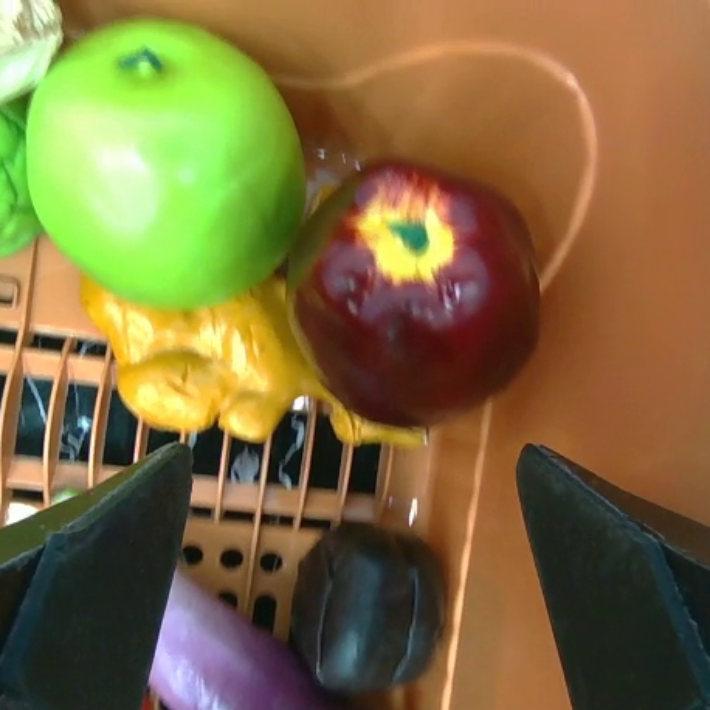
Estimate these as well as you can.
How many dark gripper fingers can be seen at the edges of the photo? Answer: Two
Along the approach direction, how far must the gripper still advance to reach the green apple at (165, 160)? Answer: 0.065 m
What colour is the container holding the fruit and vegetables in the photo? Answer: Orange
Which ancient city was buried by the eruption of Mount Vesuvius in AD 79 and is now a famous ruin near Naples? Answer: Pompeii
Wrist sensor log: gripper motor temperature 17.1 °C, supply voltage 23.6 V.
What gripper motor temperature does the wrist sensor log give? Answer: 17.1 °C
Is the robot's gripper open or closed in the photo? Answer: Open
